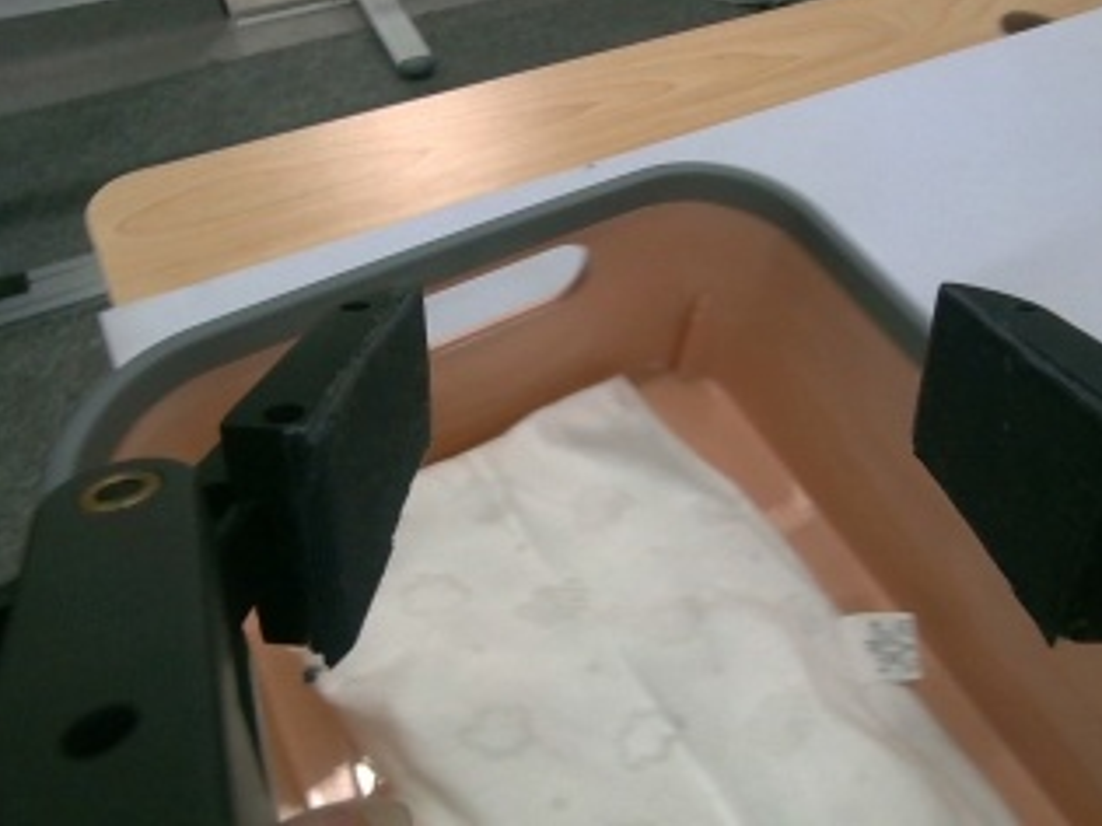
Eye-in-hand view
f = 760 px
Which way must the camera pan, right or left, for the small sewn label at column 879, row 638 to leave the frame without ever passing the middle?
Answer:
left
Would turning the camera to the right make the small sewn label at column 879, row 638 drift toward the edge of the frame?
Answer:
no
